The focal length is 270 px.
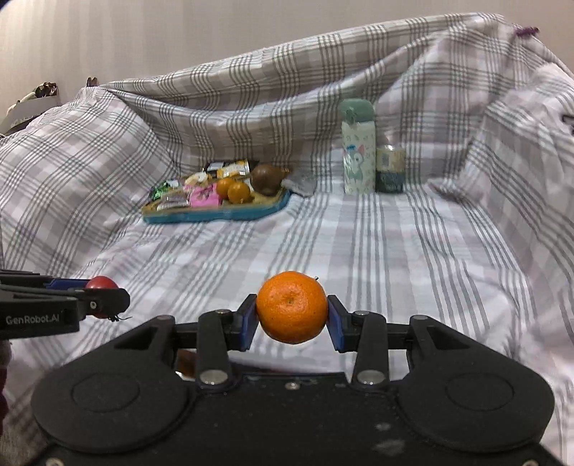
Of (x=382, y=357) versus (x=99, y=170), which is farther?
(x=99, y=170)

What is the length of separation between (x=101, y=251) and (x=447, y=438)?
0.59 m

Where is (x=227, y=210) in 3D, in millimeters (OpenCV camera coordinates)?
(-114, -42, 446)

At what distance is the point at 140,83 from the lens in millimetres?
525

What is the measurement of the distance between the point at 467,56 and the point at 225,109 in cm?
54.9

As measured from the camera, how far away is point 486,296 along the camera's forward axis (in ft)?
0.69

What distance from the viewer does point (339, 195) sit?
0.50m

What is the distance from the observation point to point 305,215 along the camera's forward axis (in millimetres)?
444

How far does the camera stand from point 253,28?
0.46 meters

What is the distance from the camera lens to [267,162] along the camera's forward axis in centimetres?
62.5

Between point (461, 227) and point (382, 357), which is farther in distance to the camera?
point (461, 227)

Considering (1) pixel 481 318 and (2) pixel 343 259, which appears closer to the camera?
(1) pixel 481 318

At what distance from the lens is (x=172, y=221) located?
0.47m

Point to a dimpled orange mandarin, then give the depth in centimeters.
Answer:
[291,306], 12.2 centimeters

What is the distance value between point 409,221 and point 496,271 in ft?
0.55

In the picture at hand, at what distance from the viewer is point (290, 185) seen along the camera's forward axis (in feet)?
1.61

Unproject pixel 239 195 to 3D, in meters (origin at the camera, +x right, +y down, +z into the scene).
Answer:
(-0.092, -0.066, 0.435)

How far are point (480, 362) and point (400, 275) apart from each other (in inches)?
9.88
